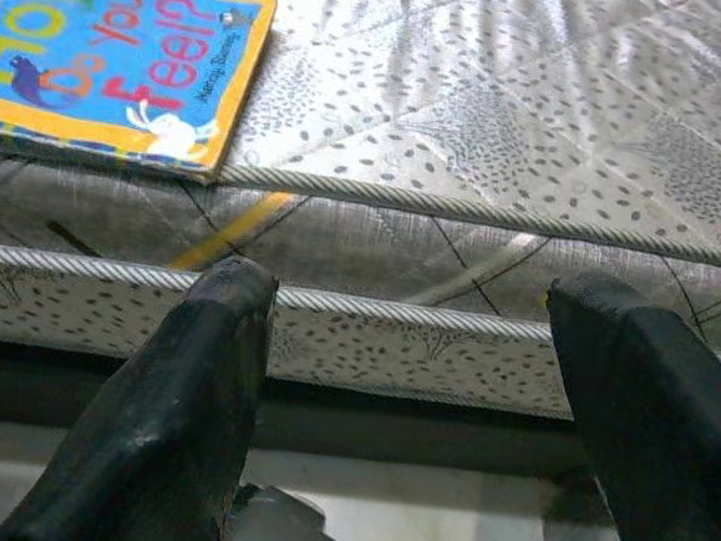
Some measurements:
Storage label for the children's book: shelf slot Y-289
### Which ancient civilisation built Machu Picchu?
The Inca

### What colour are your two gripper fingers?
Your gripper fingers are black.

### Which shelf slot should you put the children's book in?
Y-289

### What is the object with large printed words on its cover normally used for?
Reading

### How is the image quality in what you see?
The image is somewhat grainy and soft, but the main objects are still clear.

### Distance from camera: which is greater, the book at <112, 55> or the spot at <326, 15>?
the spot at <326, 15>

